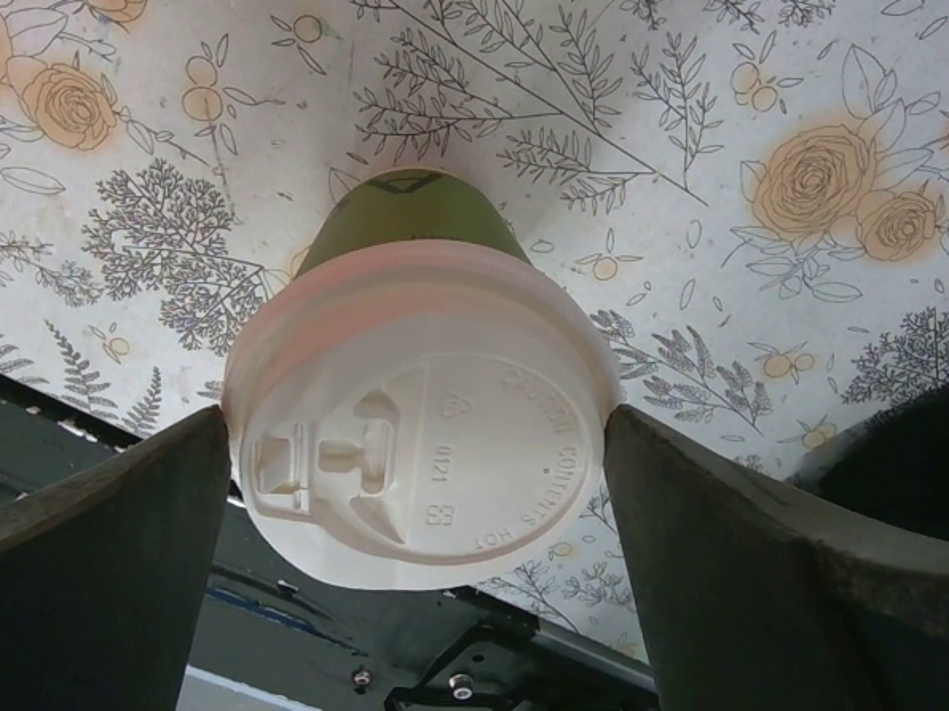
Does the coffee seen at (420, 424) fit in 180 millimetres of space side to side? yep
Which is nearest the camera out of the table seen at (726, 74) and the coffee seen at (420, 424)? the coffee
